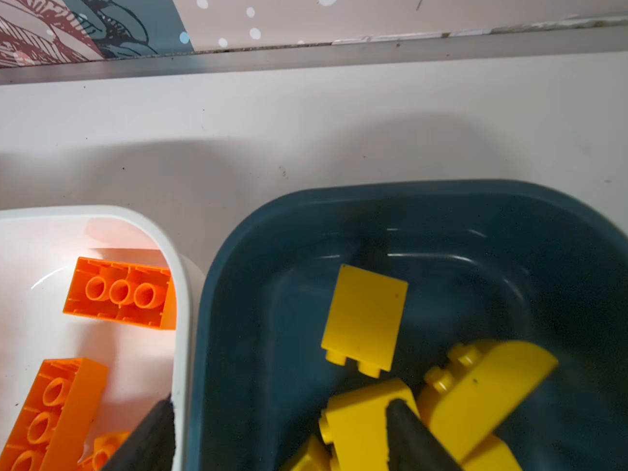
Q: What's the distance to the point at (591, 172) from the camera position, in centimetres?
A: about 19.7 cm
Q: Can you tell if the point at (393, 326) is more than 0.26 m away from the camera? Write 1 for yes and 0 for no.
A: 0
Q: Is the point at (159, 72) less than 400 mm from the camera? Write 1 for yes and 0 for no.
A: 1
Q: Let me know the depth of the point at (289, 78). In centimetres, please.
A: about 22.8 cm
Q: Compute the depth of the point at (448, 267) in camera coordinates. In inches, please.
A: about 7.3 in
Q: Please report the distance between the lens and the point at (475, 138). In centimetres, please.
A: about 20.7 cm
